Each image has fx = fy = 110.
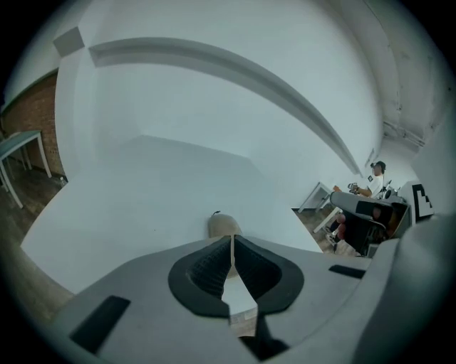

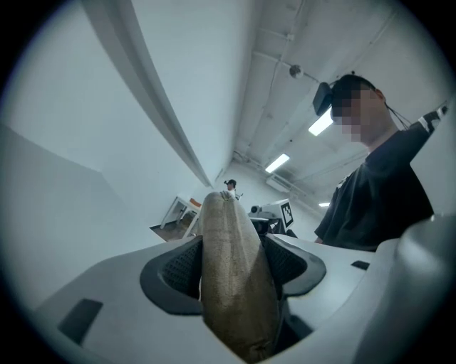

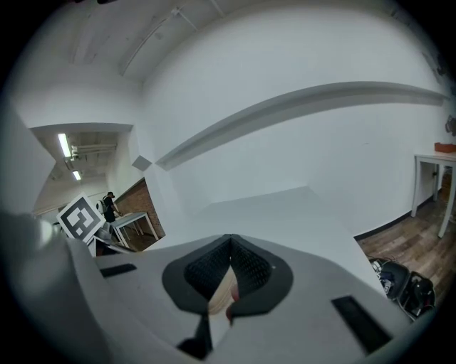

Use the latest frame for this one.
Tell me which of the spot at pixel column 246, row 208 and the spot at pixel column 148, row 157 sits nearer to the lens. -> spot at pixel column 246, row 208
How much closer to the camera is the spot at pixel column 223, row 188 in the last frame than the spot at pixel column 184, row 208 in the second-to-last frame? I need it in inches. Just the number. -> 65.5
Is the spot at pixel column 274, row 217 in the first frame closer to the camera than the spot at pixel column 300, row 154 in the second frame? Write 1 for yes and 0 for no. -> 1
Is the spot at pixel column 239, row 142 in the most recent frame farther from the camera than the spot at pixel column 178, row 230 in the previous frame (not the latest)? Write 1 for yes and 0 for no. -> 0
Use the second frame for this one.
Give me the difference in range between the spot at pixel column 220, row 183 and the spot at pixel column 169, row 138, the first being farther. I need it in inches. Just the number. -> 157.7
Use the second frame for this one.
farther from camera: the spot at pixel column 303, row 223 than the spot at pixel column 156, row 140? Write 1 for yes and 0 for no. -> 1
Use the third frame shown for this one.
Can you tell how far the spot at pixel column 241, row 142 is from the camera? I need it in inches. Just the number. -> 39.4
